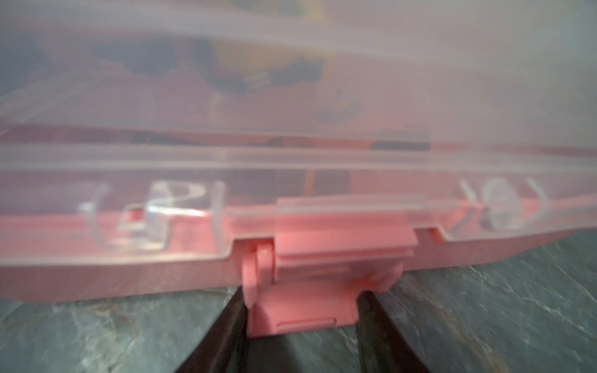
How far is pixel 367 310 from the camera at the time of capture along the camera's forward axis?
0.073 metres

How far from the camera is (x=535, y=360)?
98 mm

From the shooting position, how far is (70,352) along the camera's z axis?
0.083 meters

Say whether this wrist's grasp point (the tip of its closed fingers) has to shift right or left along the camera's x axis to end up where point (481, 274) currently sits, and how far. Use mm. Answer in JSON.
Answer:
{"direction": "right", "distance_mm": 104}

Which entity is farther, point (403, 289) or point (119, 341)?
point (403, 289)

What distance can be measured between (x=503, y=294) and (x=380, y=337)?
0.102 meters

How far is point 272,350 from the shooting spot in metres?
0.089

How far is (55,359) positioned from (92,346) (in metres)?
0.012

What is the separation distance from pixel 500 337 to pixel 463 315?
0.017 meters

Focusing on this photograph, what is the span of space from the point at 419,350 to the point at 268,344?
6.8 centimetres

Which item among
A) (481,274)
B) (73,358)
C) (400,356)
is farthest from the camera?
(481,274)

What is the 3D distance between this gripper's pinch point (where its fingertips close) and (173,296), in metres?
0.059

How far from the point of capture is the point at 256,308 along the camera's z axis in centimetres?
8.3

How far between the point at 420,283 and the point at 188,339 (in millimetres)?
116

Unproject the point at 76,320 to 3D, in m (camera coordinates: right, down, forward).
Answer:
(-0.095, 0.055, 0.089)

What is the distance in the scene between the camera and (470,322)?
10.4cm

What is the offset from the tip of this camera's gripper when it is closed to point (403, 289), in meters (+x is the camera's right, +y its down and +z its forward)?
(0.055, 0.002, 0.015)

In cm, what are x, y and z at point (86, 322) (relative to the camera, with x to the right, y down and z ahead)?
(-9.1, 5.6, 8.9)

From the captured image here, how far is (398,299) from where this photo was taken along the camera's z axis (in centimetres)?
10.7

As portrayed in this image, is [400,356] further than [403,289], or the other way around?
[403,289]

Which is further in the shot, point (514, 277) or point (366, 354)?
point (514, 277)

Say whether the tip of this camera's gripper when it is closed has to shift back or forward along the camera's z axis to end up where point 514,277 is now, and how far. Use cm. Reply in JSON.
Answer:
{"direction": "forward", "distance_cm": 2.5}

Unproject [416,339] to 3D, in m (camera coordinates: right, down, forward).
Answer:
(0.055, 0.069, 0.098)

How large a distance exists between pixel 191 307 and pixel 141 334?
20 millimetres

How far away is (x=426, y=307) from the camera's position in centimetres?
10.6

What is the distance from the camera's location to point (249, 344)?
7.4 centimetres

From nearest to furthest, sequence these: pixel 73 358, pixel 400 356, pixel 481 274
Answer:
pixel 400 356, pixel 73 358, pixel 481 274
